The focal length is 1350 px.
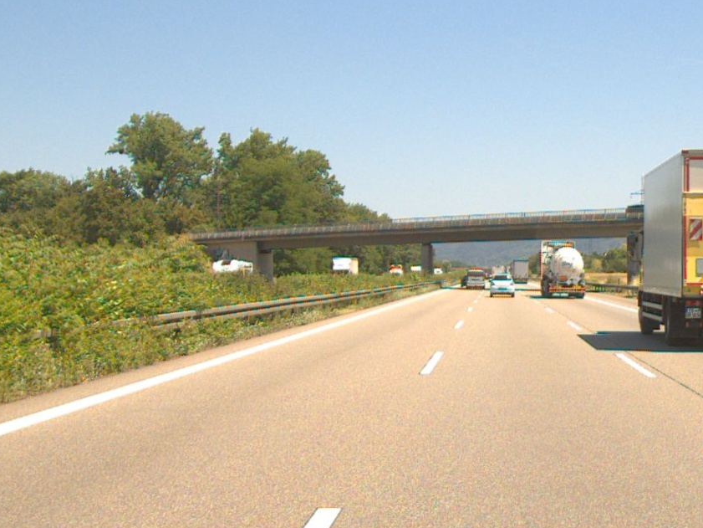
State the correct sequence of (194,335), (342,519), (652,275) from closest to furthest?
1. (342,519)
2. (194,335)
3. (652,275)

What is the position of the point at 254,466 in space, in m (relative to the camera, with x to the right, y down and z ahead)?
(-0.75, 1.52, 10.84)

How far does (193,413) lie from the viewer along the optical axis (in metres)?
14.8

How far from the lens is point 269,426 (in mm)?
13627

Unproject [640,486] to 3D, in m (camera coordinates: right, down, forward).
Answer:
(2.07, 1.53, 9.53)

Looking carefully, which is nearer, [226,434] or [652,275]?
[226,434]

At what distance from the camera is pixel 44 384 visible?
57.3ft

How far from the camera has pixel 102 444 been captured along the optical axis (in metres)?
12.2

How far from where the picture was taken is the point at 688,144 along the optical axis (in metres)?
26.1

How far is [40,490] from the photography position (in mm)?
9791

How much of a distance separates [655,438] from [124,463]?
473cm

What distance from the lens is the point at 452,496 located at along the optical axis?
9.28m

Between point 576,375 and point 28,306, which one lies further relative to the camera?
point 576,375

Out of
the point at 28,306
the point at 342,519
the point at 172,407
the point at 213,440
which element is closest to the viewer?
the point at 342,519

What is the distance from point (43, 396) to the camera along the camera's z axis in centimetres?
1702

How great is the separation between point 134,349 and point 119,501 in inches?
502

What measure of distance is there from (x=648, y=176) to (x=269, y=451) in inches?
912

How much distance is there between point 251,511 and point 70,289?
12380mm

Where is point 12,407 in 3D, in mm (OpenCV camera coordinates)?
(-3724, 1516, 15626)

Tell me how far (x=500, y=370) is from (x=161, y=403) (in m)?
7.00

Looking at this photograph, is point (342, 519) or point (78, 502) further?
point (78, 502)

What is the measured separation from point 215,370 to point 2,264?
3.46 meters

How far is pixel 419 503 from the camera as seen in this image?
29.4 ft
